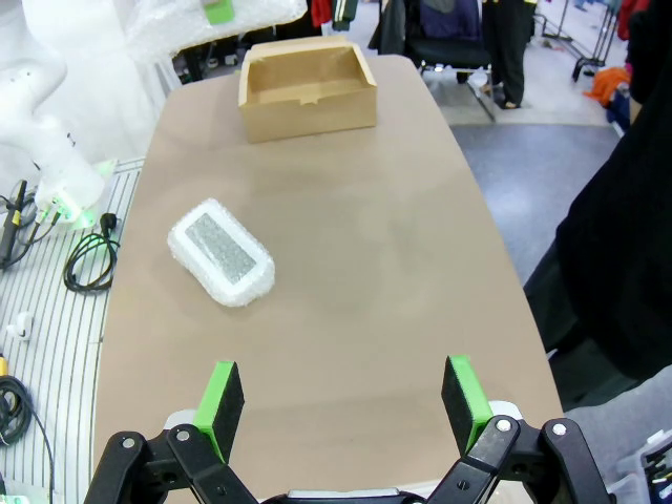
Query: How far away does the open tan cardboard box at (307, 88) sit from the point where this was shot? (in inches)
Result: 30.4 in.
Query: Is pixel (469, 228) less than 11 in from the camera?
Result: No.
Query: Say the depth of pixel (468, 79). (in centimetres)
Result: 237.8 cm.
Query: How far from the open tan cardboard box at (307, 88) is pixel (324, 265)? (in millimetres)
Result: 454 mm.
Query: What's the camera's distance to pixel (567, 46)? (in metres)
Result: 2.839 m.
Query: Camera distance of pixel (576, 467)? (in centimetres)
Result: 7.4 cm.
